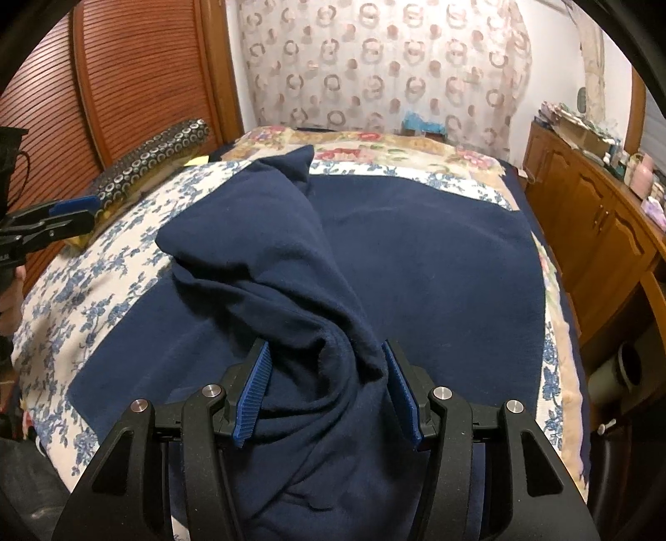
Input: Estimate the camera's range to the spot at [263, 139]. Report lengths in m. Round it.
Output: About 1.21 m
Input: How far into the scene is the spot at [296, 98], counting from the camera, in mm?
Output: About 1723 mm
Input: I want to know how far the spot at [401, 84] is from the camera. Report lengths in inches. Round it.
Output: About 56 in
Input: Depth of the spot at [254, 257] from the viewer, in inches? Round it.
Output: About 5 in
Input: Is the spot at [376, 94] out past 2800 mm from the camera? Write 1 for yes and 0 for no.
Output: 0
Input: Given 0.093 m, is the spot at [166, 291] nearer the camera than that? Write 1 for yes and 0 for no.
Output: 0
